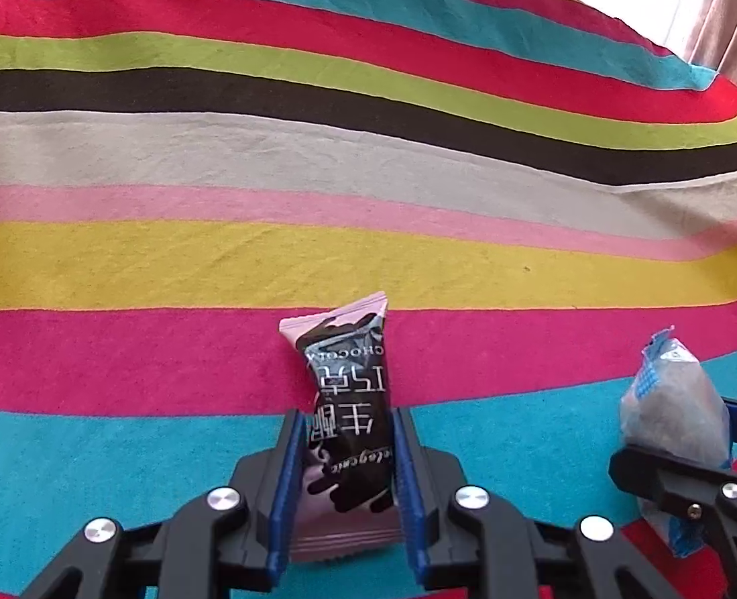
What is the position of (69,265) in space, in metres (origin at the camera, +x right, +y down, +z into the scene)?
(-0.125, -0.016, 0.140)

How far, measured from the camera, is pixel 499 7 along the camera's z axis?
0.335 metres

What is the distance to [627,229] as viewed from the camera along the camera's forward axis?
268mm

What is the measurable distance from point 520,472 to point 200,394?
0.373 ft

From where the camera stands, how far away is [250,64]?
23.8cm

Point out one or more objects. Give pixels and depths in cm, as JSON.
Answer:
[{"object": "bright striped cloth", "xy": [285, 180], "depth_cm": 19.8}]

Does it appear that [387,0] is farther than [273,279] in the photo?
Yes

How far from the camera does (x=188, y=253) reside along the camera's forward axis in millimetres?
160

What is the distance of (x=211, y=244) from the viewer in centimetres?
16.5

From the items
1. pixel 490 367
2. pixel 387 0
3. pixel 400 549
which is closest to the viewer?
pixel 400 549

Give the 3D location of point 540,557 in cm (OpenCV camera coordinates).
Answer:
(3.4, 4.9, 6.3)

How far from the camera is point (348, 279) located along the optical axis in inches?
6.78

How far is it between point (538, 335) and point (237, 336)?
0.129 meters

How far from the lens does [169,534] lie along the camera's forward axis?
62mm

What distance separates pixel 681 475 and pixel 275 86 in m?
0.286

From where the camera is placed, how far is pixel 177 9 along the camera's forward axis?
0.766ft

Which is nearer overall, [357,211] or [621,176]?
[357,211]

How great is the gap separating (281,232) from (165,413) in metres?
0.094
